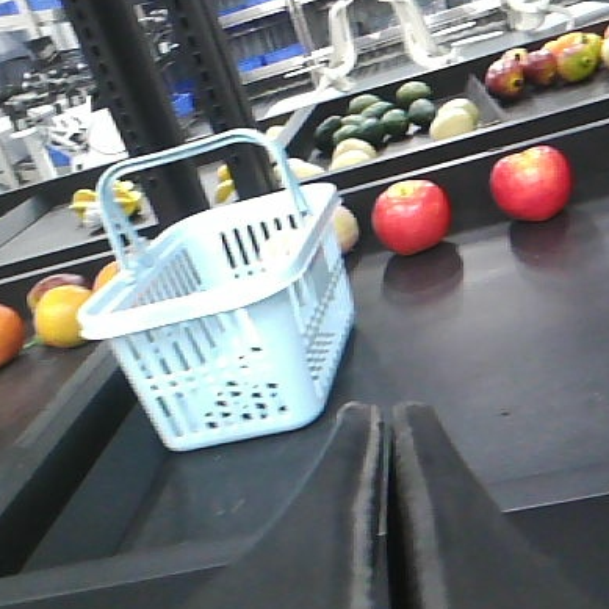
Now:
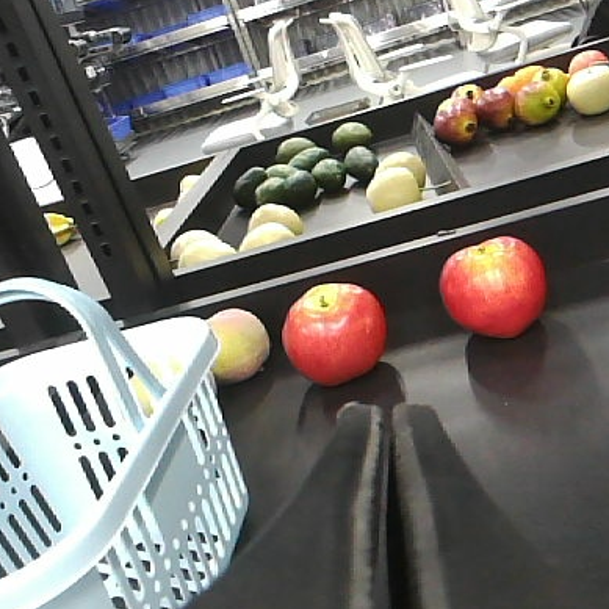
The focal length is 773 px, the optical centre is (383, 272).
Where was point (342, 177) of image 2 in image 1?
[406, 124]
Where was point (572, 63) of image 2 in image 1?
[608, 29]
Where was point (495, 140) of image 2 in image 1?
[538, 94]
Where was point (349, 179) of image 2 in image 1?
[412, 126]
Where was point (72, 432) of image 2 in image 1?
[234, 265]
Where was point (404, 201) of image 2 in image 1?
[462, 132]
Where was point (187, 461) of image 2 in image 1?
[323, 266]
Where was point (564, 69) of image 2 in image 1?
[600, 34]
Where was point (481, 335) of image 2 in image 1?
[520, 219]
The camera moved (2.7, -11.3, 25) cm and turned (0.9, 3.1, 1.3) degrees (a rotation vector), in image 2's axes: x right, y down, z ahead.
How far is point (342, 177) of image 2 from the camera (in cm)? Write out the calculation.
Same point in image 1: (406, 124)
Lens distortion: small
Corrected for the turn = (406, 124) rotated by (-0.9, -3.1, -1.3) degrees = (361, 137)
Shift in y = 137 - 177 = -40 px
Pixels from centre = 137 - 272 = -135 px
Depth = (focal length * move down - pixels from centre * move ahead) / shift = (773 * (-11.3) - (-135) * 25) / (-40) = (-8734.9 - (-3375)) / (-40) = -5359.9 / (-40) = 134.0 cm
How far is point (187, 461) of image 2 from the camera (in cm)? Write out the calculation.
Same point in image 1: (323, 266)
Lens distortion: small
Corrected for the turn = (323, 266) rotated by (-0.9, -3.1, -1.3) degrees = (281, 280)
Shift in y = 280 - 461 = -181 px
Pixels from centre = 280 - 272 = 8 px
Depth = (focal length * move down - pixels from centre * move ahead) / shift = (773 * (-11.3) - 8 * 25) / (-181) = (-8734.9 - 200) / (-181) = -8934.9 / (-181) = 49.4 cm
